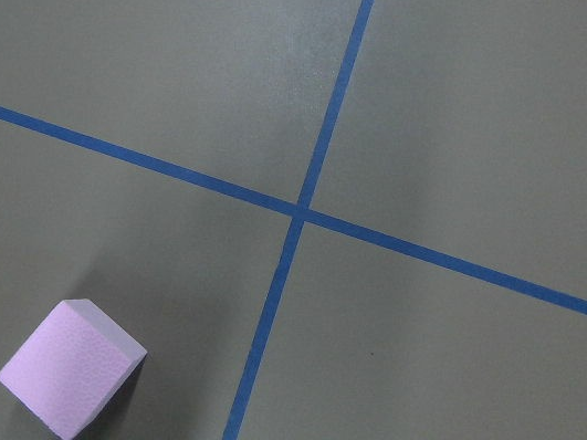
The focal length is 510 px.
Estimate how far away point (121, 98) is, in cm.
42.6
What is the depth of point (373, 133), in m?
0.42
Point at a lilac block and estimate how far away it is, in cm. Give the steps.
Position in the image: (80, 356)
Opposite edges: (34, 333), (108, 398)
Size in the image = sqrt((108 - 34)**2 + (398 - 333)**2) = 98 px
Actual size ~ 6.2 cm
Distance from the camera = focal length * actual size / size in the image = 510 * 6.2 / 98 = 32.3 cm
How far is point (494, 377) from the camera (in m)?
0.37
